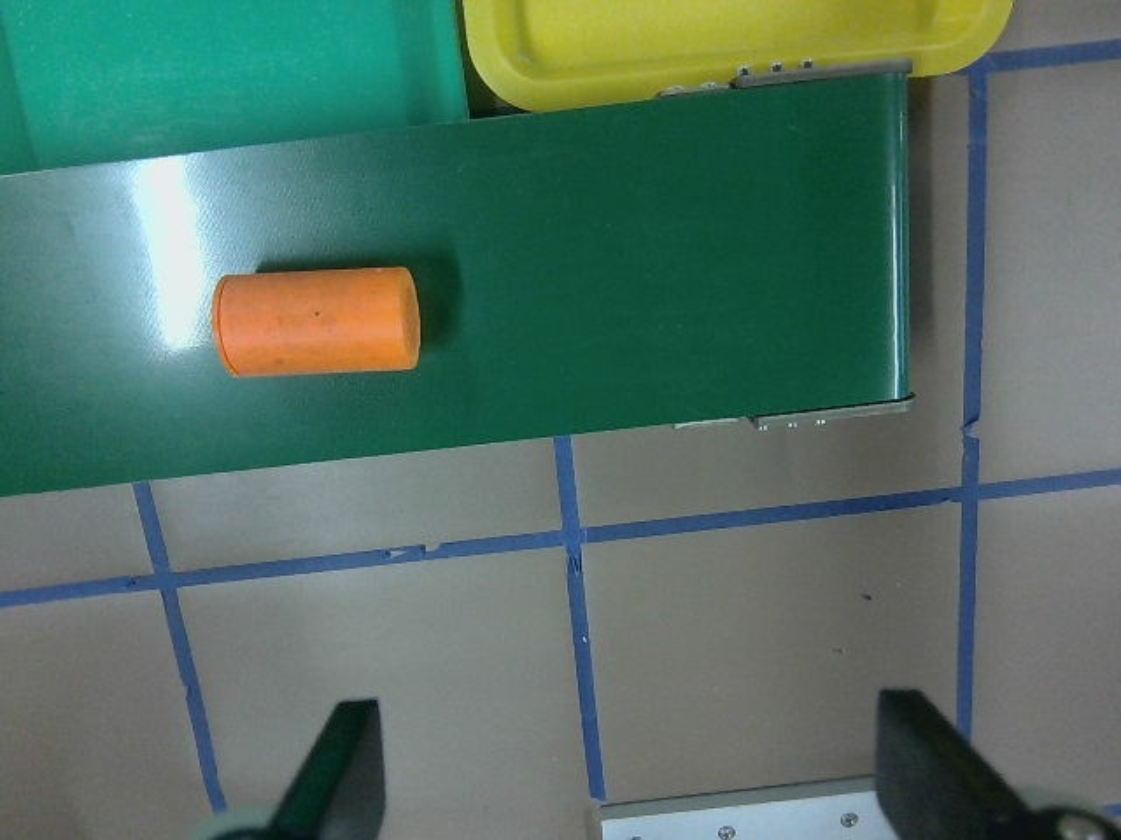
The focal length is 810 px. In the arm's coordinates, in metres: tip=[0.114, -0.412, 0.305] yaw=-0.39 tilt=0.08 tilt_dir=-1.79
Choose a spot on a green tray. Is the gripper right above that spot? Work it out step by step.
Green tray: pixel (107, 79)
Spot straight below the gripper: (578, 419)
Error right in the picture: about -0.240 m
Error up in the picture: about 0.186 m
Picture right, in the arm's axes = (cos(yaw), sin(yaw)) = (cos(-0.39), sin(-0.39)) = (0.925, -0.380)
Picture up, in the arm's axes = (-sin(yaw), cos(yaw)) = (0.380, 0.925)
Move = error right * picture right + error up * picture up = -0.240 * (0.925, -0.380) + 0.186 * (0.380, 0.925) = (-0.151, 0.263) m
New position = tip + move = (0.114, -0.412) + (-0.151, 0.263) = (-0.037, -0.149) m
Length of the move = sqrt((-0.151)^2 + 0.263^2) = 0.303 m
Lined up (within 0.02 m)? 0.303 >= 0.02, so no
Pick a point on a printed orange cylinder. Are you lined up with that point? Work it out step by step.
Printed orange cylinder: pixel (347, 319)
Spot straight below the gripper: (578, 419)
Error right in the picture: about -0.101 m
Error up in the picture: about 0.066 m
Picture right, in the arm's axes = (cos(yaw), sin(yaw)) = (cos(-0.39), sin(-0.39)) = (0.925, -0.380)
Picture up, in the arm's axes = (-sin(yaw), cos(yaw)) = (0.380, 0.925)
Move = error right * picture right + error up * picture up = -0.101 * (0.925, -0.380) + 0.066 * (0.380, 0.925) = (-0.068, 0.099) m
New position = tip + move = (0.114, -0.412) + (-0.068, 0.099) = (0.046, -0.313) m
Length of the move = sqrt((-0.068)^2 + 0.099^2) = 0.120 m
Lined up (within 0.02 m)? 0.120 >= 0.02, so no
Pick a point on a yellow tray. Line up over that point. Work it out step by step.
Yellow tray: pixel (547, 53)
Spot straight below the gripper: (578, 419)
Error right in the picture: about -0.014 m
Error up in the picture: about 0.193 m
Picture right, in the arm's axes = (cos(yaw), sin(yaw)) = (cos(-0.39), sin(-0.39)) = (0.925, -0.380)
Picture up, in the arm's axes = (-sin(yaw), cos(yaw)) = (0.380, 0.925)
Move = error right * picture right + error up * picture up = -0.014 * (0.925, -0.380) + 0.193 * (0.380, 0.925) = (0.060, 0.184) m
New position = tip + move = (0.114, -0.412) + (0.060, 0.184) = (0.174, -0.228) m
Length of the move = sqrt(0.060^2 + 0.184^2) = 0.194 m
Lined up to begin with (within 0.02 m)? 0.194 >= 0.02, so no
